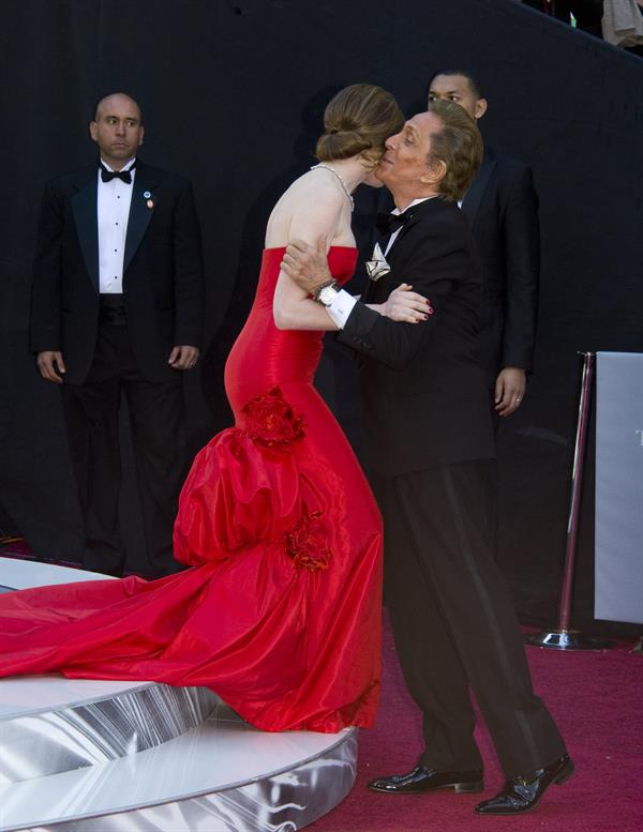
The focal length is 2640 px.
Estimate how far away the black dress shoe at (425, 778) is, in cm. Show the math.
Edges: (369, 783), (483, 783)
True size across the view ≈ 24.8 cm
Apparent size = 483 − 369 = 114 px
Distance from the camera = focal length × true size / apparent size = 2640 × 24.8 / 114 = 574.3 cm
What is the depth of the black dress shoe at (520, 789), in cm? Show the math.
Edges: (475, 811), (573, 764)
True size across the view ≈ 22.2 cm
Apparent size = √((573 − 475)² + (811 − 764)²) = 109 px
Distance from the camera = focal length × true size / apparent size = 2640 × 22.2 / 109 = 537.7 cm
